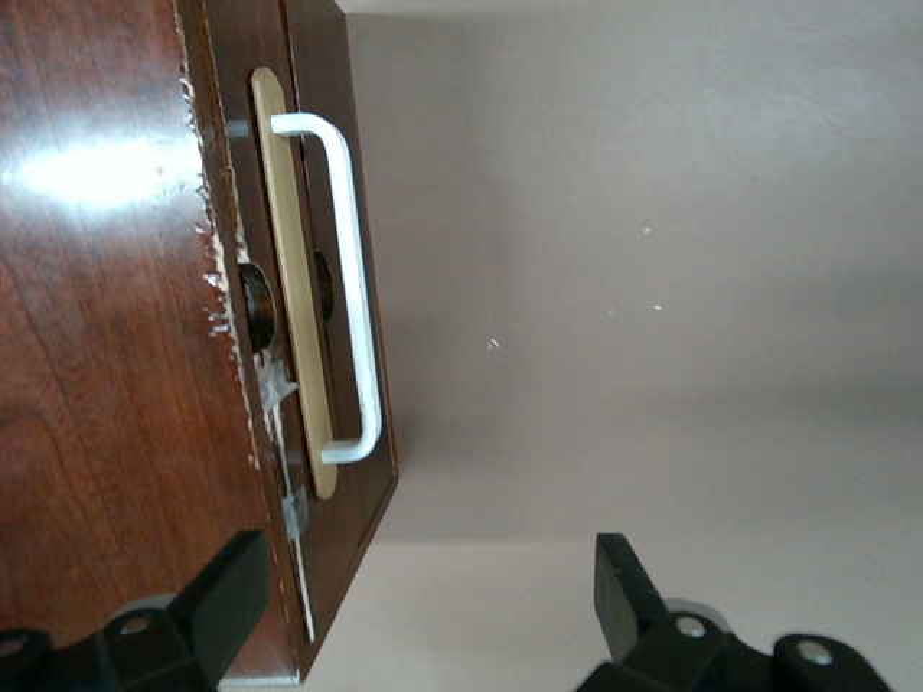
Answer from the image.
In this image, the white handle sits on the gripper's left.
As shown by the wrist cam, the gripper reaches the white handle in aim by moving up.
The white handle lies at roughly 242 mm from the camera.
